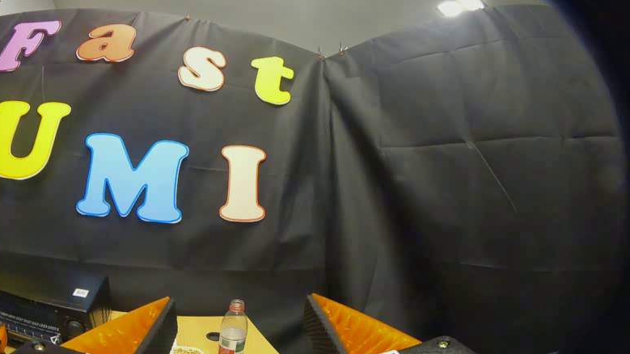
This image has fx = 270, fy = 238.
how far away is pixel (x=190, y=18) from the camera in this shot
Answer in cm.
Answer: ~85.4 centimeters
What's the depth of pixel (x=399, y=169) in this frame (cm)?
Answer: ~82.2 centimeters
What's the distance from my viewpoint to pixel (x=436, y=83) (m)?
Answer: ~0.791 meters
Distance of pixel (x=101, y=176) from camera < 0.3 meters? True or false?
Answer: false
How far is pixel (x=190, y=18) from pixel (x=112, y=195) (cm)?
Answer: ~92.1 centimeters
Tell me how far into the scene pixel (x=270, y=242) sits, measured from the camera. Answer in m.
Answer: ~0.867 meters
